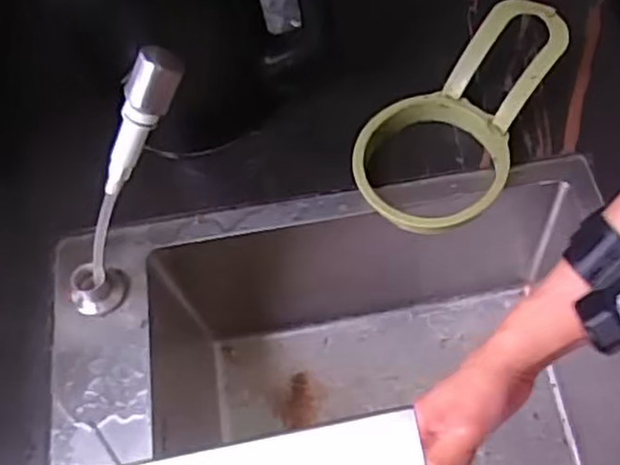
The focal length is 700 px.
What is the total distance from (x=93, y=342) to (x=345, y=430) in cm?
44.3

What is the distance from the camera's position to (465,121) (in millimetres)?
606

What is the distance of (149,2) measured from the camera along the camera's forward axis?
0.53m

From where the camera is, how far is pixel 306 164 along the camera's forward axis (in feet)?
2.13

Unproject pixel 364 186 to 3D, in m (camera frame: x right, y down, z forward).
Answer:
(0.046, -0.037, 0.570)

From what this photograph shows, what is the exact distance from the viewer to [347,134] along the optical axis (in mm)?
651

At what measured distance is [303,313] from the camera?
0.74 m

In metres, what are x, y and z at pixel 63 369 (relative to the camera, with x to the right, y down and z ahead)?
(-0.178, 0.103, 0.555)

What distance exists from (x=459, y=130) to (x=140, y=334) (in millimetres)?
315

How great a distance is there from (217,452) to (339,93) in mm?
510

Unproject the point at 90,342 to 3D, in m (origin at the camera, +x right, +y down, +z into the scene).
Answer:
(-0.161, 0.084, 0.561)

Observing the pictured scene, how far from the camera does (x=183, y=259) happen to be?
61.2cm

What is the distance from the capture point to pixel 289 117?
25.14 inches

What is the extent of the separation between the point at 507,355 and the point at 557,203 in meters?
0.22

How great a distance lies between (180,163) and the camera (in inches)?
24.83

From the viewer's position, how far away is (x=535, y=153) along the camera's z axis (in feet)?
1.99

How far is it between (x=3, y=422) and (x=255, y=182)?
0.885 ft
